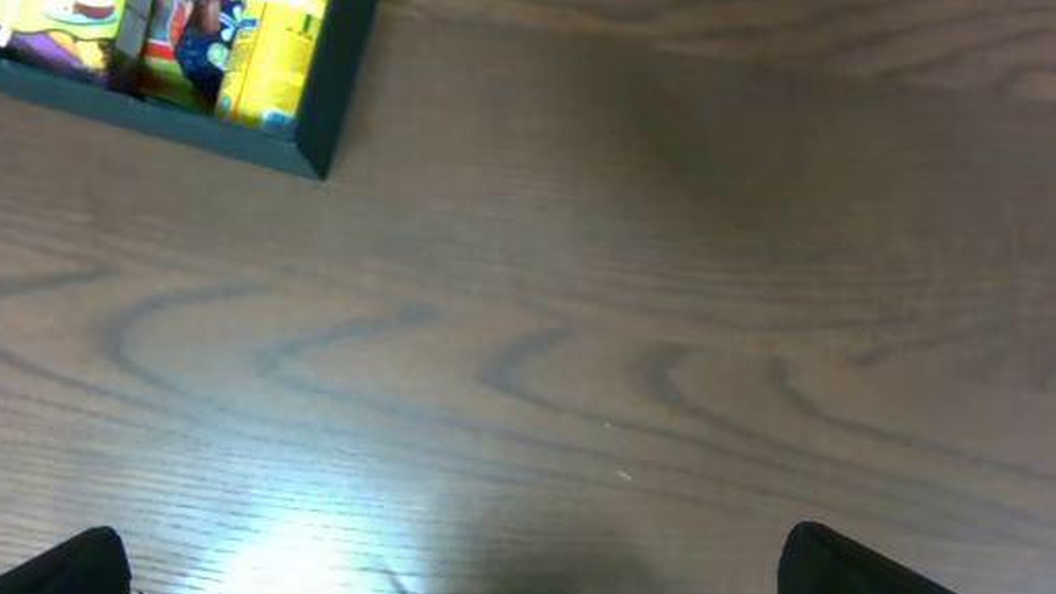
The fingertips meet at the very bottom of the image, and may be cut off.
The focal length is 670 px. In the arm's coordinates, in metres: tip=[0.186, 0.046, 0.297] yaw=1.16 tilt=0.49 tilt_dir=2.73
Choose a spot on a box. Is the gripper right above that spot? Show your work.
Box: pixel (300, 153)
Spot straight below the gripper: (444, 422)
Gap right in the image ≈ -0.077 m
Gap up in the image ≈ 0.144 m
Image right, in the arm's axes = (cos(yaw), sin(yaw)) = (cos(1.16), sin(1.16)) = (0.399, 0.917)
Image up, in the arm's axes = (-sin(yaw), cos(yaw)) = (-0.917, 0.399)
Move = gap right × image right + gap up × image up = -0.077 × (0.399, 0.917) + 0.144 × (-0.917, 0.399) = (-0.163, -0.013) m
Target = tip + move = (0.186, 0.046) + (-0.163, -0.013) = (0.023, 0.033) m
Distance to move = √((-0.163)² + (-0.013)²) = 0.164 m
Lined up (within 0.02 m)? 0.164 ≥ 0.02, so no
